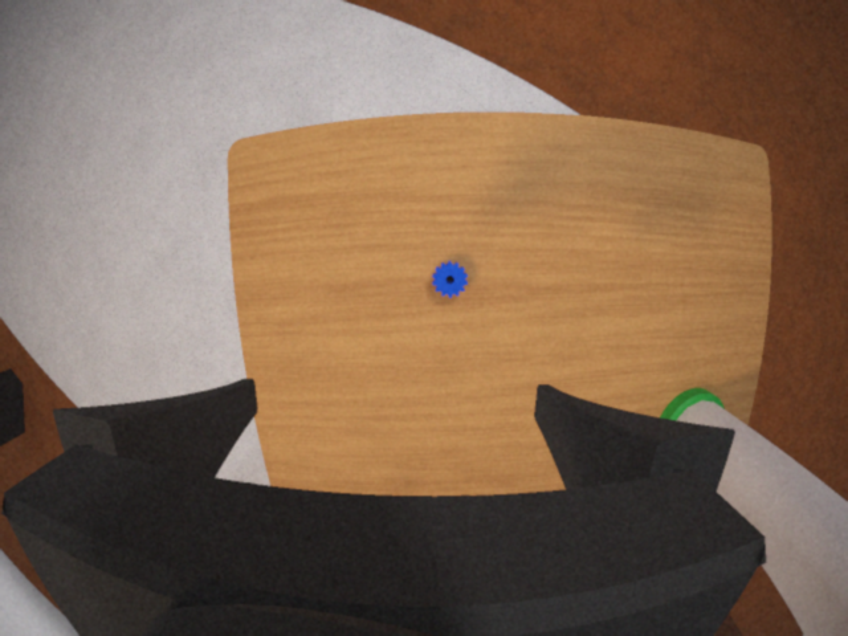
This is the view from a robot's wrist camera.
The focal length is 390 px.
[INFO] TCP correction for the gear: Right: 1.5 inches, up: 1.0 inches.
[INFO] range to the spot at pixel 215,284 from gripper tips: 11.9 inches.
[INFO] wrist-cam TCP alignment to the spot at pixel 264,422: Left: 6.2 inches, down: 4.7 inches.
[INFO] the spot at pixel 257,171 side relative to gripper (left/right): Left.
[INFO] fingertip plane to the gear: 7.4 inches.
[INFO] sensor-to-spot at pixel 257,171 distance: 12.9 inches.
